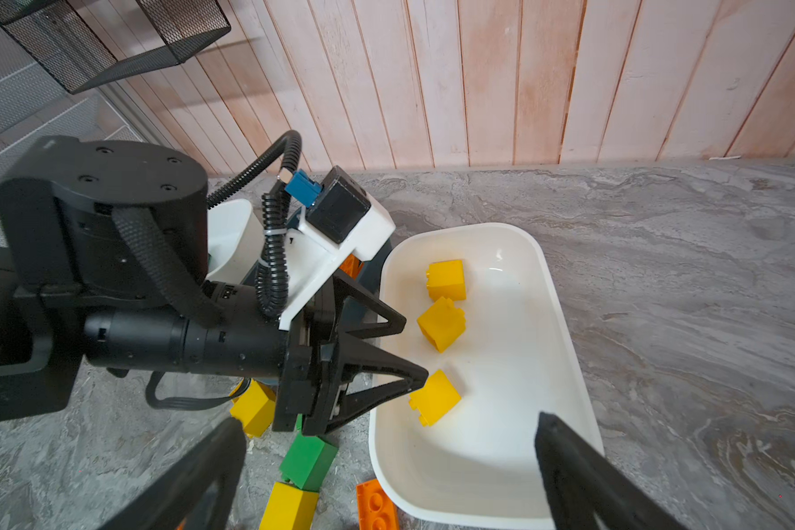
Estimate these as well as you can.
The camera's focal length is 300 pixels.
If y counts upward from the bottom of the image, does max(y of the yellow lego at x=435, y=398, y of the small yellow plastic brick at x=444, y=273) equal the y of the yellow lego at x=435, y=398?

no

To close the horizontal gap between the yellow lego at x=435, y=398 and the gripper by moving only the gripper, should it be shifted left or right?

right

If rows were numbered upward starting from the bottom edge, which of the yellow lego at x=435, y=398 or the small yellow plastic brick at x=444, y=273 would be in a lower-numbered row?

the yellow lego

